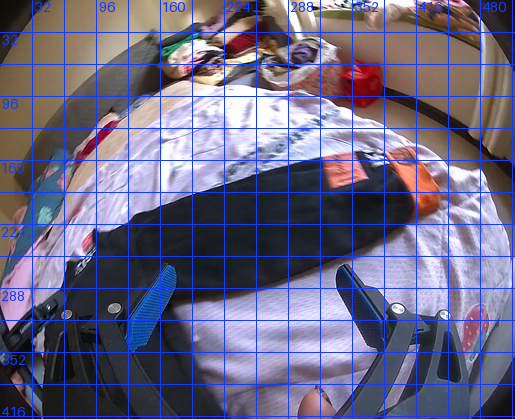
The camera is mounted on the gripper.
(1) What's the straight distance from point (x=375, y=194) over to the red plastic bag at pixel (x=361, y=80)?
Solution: Around 122.1 cm, point to point.
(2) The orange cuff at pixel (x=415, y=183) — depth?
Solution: Approximately 15.3 cm.
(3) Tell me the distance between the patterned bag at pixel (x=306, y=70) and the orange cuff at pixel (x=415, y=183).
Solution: Roughly 117.7 cm in a straight line.
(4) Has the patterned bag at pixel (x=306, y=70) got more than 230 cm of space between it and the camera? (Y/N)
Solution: N
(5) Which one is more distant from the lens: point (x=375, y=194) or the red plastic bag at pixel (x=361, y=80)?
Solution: The red plastic bag at pixel (x=361, y=80).
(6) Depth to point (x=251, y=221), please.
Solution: It's about 20.3 cm away.
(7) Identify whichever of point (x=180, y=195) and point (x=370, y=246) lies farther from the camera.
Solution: That's point (x=180, y=195).
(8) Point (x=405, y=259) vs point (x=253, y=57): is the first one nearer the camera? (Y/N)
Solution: Y
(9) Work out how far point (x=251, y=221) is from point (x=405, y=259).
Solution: About 15.8 cm, straight-line.
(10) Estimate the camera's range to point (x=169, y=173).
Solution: Depth: 32.9 cm.
